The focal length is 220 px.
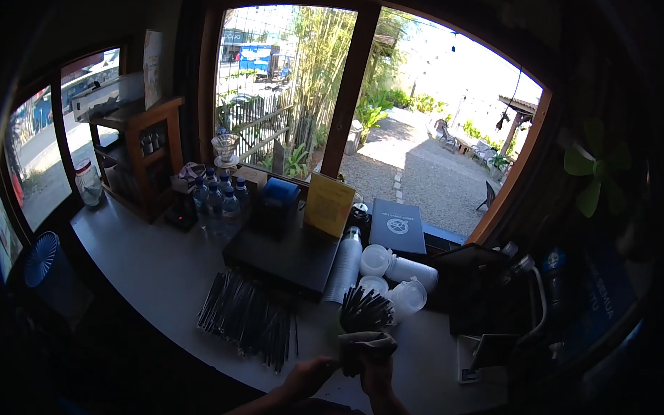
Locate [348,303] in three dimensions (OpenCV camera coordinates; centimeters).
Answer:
(4.3, 23.9, 50.8)

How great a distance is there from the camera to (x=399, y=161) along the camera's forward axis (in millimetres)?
4781

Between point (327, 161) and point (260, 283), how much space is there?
0.53m

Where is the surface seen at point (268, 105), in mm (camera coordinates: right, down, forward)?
(-954, -1525, 2926)

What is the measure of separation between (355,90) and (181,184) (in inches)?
29.00

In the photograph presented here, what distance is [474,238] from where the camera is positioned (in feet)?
2.83

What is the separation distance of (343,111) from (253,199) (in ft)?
1.50

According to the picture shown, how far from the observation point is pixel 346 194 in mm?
671

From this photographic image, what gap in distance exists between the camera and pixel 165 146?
0.68 metres

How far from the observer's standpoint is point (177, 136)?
2.345 feet

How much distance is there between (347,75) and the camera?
0.66 metres

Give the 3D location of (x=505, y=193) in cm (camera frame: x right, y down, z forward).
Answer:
(73.6, -5.5, 70.8)

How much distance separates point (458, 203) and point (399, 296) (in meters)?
3.99

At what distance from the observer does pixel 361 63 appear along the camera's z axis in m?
0.63

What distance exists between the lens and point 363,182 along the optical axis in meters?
3.52

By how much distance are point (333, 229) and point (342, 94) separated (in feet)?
1.60

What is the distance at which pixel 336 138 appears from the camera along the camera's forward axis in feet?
2.67
